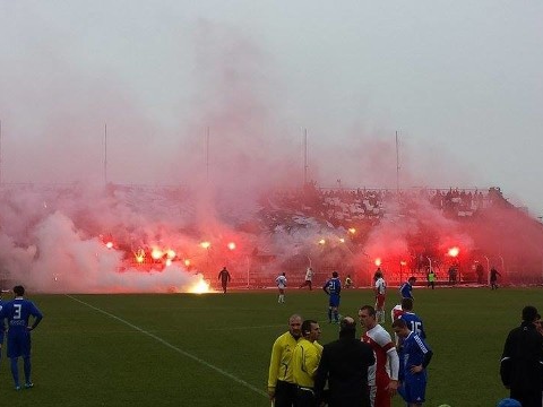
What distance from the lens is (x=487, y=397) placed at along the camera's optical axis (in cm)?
1478

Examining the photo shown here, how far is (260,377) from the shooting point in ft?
56.3

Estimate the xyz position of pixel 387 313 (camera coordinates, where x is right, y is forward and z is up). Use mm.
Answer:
(4752, 35325, -4521)

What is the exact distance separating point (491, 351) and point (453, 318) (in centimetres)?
1019

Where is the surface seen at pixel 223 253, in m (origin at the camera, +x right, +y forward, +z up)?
(-4.01, 71.93, -4.20)

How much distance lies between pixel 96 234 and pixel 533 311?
2392 inches

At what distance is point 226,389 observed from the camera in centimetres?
1575

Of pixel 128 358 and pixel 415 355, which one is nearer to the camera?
pixel 415 355

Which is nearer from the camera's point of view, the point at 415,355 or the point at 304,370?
the point at 304,370

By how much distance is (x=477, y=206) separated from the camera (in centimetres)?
7905

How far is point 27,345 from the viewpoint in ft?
54.0

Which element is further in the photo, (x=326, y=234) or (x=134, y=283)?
(x=326, y=234)

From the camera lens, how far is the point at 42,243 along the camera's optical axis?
2538 inches

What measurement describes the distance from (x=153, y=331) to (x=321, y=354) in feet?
59.2

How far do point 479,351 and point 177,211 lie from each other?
57.0 m

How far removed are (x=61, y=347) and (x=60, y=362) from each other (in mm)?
3035

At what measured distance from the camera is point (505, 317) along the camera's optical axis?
31.7 metres

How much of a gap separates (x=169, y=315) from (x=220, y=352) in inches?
491

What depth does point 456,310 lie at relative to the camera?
35864mm

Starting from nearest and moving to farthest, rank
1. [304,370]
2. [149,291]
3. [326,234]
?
[304,370]
[149,291]
[326,234]

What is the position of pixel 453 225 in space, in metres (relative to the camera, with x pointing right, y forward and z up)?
(15.61, 74.10, -1.90)

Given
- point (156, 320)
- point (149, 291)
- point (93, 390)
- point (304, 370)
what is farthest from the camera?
point (149, 291)

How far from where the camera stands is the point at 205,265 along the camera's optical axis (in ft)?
228
